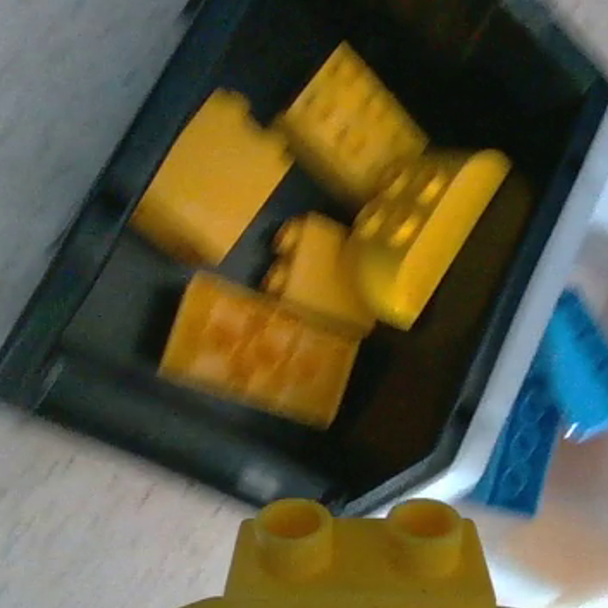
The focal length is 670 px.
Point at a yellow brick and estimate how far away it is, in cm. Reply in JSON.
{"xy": [345, 126], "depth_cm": 23.3}
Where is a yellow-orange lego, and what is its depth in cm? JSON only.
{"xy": [238, 343], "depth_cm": 22.1}
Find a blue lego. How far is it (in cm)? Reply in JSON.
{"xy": [595, 393], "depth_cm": 26.8}
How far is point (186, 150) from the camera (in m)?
0.195
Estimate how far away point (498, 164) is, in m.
0.225
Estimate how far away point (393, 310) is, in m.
0.225
